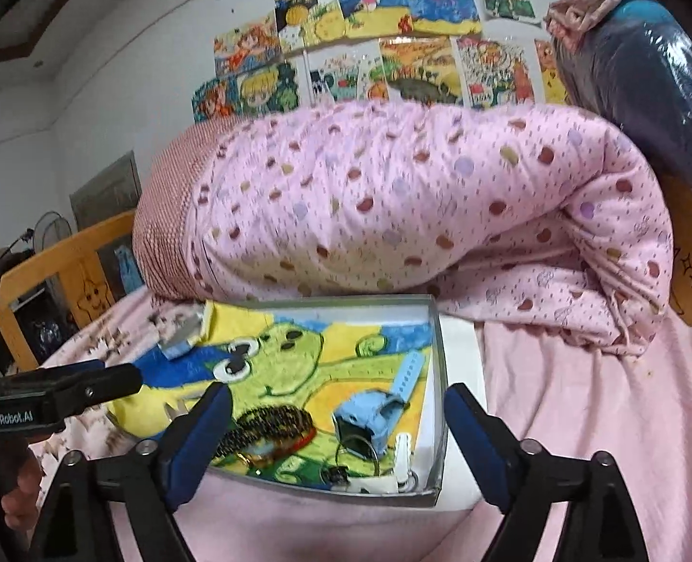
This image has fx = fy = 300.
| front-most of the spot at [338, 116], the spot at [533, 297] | The spot at [533, 297] |
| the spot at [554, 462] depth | 0.054 m |
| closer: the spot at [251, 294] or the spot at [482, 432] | The spot at [482, 432] |
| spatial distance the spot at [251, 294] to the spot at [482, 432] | 0.396 m |
